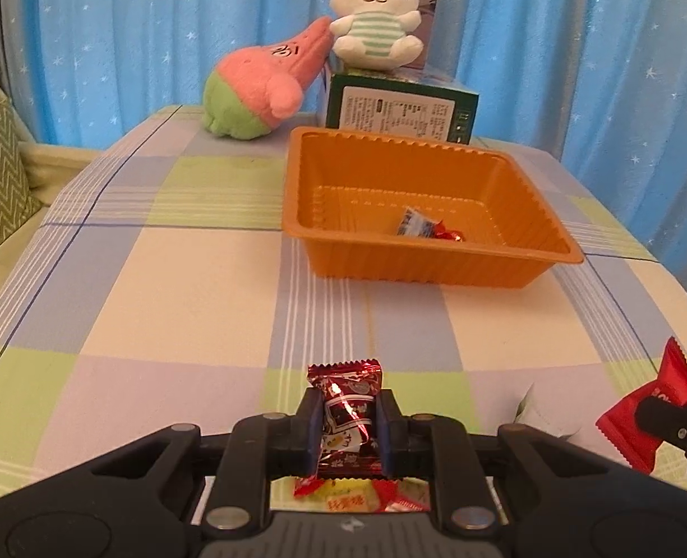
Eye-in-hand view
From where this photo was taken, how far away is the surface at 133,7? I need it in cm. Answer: The depth is 80.5 cm.
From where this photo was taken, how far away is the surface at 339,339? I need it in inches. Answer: About 12.5 in from the camera.
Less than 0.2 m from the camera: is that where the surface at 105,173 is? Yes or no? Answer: No
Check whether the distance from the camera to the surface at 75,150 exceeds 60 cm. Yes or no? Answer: Yes
